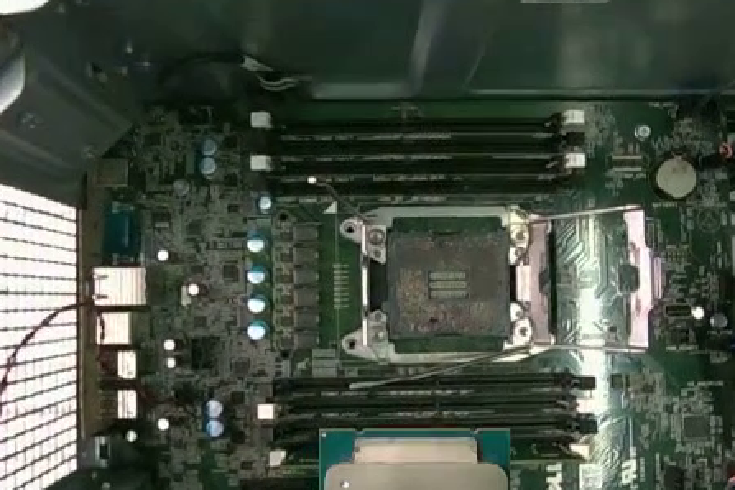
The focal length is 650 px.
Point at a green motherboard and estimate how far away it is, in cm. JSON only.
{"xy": [291, 324], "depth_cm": 31.6}
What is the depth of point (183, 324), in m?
0.32
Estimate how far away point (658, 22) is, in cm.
23.8
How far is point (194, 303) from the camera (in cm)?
31.6
